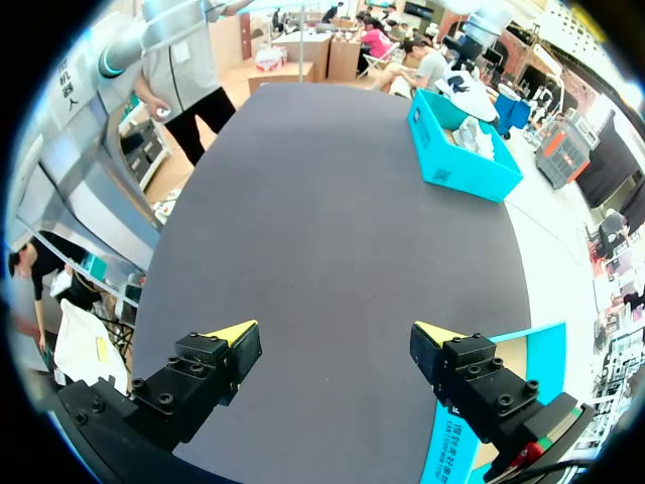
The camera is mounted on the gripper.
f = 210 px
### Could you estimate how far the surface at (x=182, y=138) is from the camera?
approximately 81.8 cm

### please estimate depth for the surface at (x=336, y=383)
approximately 30.5 cm

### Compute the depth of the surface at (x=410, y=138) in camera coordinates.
approximately 61.1 cm

